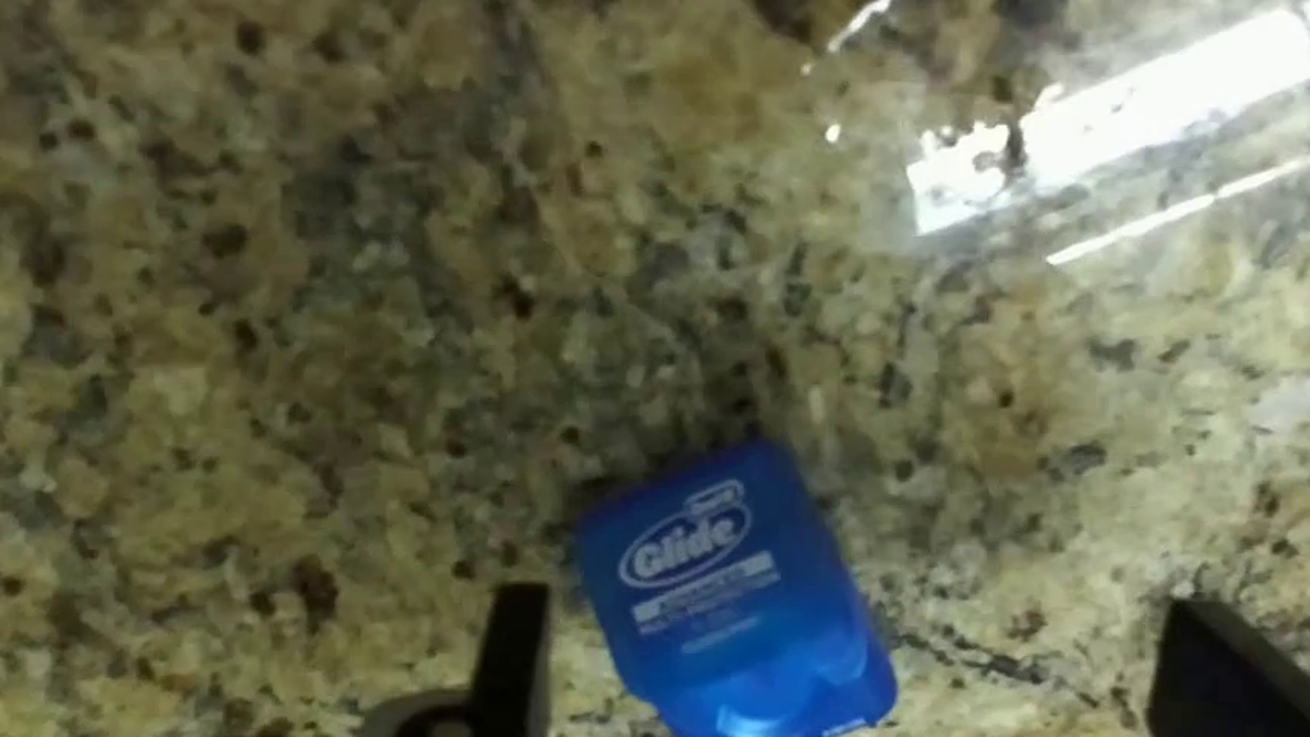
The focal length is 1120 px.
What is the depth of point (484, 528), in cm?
20.1
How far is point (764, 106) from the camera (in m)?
0.171
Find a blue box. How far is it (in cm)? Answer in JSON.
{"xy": [749, 652], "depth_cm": 18.0}
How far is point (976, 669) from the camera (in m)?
0.209
